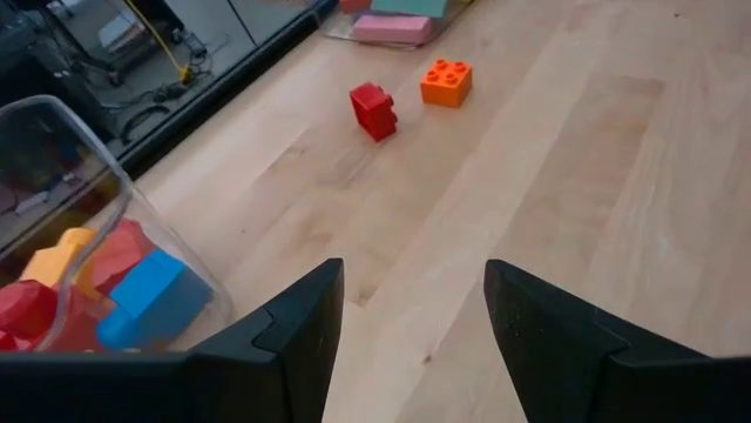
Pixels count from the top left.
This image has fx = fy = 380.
claw alignment to the red block at [374, 111]: left: 1 cm, up: 3 cm
the orange block at [447, 81] lateral position vs fingertips: right: 4 cm
the orange block at [447, 81] up/down from approach axis (gripper frame): up: 5 cm
tool tip to the orange block at [447, 81] along axis: 21 cm
